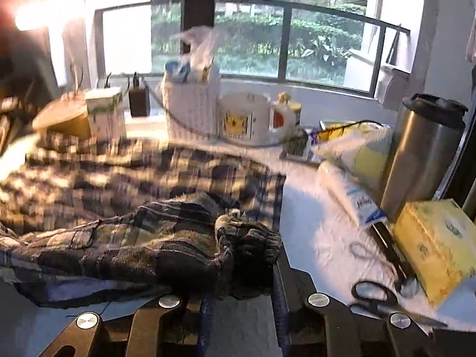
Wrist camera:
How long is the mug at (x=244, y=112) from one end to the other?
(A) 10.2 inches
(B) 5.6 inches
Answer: (B)
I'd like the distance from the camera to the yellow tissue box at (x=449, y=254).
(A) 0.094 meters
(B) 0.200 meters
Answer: (B)
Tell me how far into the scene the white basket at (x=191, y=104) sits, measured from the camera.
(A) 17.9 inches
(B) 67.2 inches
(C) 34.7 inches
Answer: (A)
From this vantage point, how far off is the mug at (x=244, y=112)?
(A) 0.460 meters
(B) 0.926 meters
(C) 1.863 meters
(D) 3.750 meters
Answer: (A)
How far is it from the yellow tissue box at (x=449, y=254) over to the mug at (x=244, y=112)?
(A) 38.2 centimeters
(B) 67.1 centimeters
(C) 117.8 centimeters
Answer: (A)
